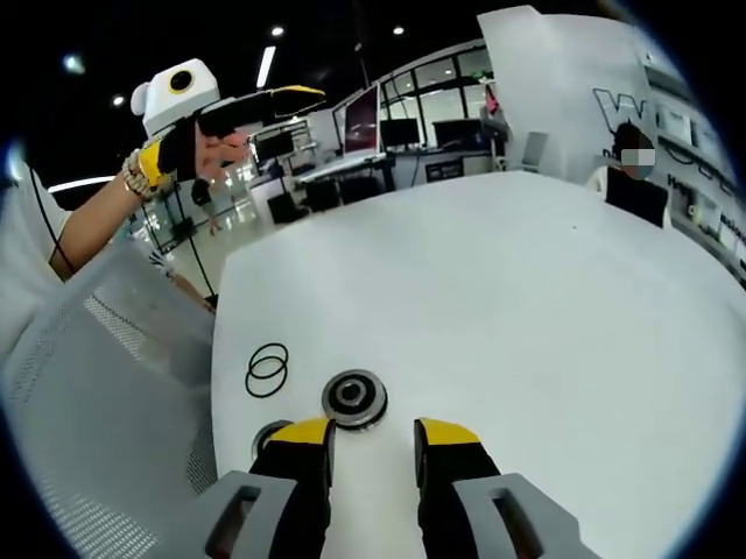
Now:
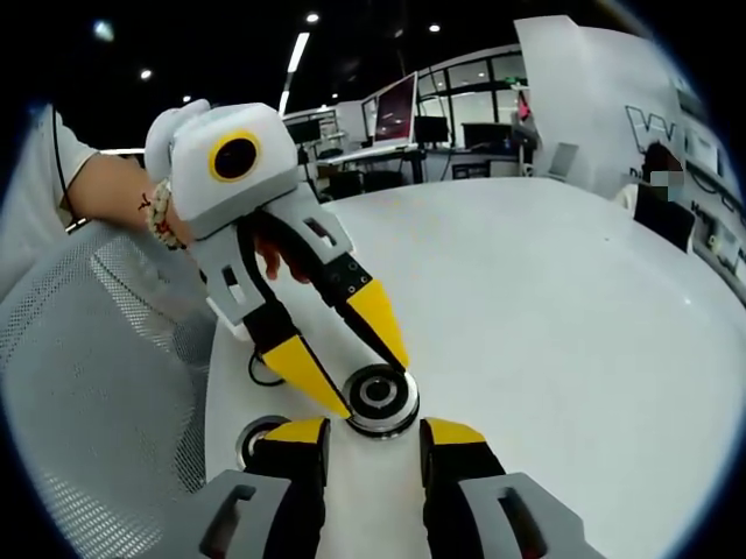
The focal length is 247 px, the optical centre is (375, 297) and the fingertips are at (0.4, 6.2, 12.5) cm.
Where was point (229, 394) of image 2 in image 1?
[230, 409]
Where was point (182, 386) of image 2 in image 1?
[185, 407]
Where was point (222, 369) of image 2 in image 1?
[222, 387]
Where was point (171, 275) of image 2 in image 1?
[163, 303]
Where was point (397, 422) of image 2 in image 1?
[369, 416]
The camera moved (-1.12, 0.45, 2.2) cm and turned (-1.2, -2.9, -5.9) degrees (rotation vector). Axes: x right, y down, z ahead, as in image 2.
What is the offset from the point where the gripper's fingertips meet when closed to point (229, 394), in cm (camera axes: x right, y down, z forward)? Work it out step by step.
Same point in image 1: (230, 409)
Lens distortion: too large to triangulate
Depth by eye ≈ 14.8 cm
Right of the camera ≈ -10.7 cm
Down from the camera ≈ 7.1 cm
Offset = (right, down, depth) − fingertips = (-10.7, 7.1, 14.8) − (0.4, 6.2, 12.5) = (-11.1, 0.9, 2.3) cm
Between the fingers? no
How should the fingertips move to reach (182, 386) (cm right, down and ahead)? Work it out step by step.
Same point in image 1: (185, 407)
Lens distortion: too large to triangulate
Depth by eye ≈ 15.4 cm
Right of the camera ≈ -16.6 cm
Down from the camera ≈ 7.6 cm
Offset = (right, down, depth) − fingertips = (-16.6, 7.6, 15.4) − (0.4, 6.2, 12.5) = (-17.0, 1.4, 2.9) cm
Between the fingers? no
